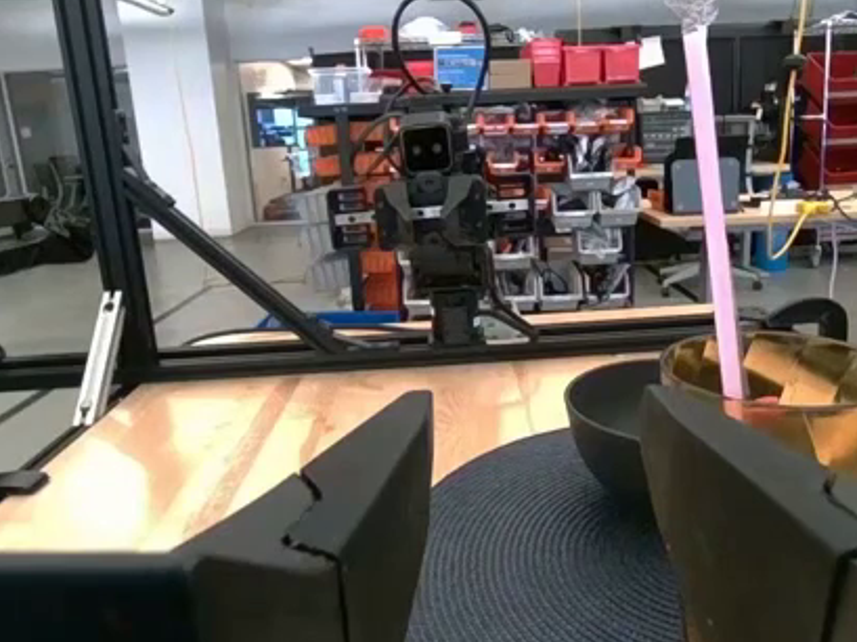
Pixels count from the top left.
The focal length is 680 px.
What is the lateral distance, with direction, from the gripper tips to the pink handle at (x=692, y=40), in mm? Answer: 59 right
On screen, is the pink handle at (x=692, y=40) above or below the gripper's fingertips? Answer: above
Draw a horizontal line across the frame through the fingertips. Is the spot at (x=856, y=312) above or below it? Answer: above
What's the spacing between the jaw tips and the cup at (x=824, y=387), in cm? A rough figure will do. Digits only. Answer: 23
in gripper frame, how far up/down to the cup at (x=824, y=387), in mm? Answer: 84 down
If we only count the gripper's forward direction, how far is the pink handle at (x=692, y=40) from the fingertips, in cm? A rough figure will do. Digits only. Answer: 13
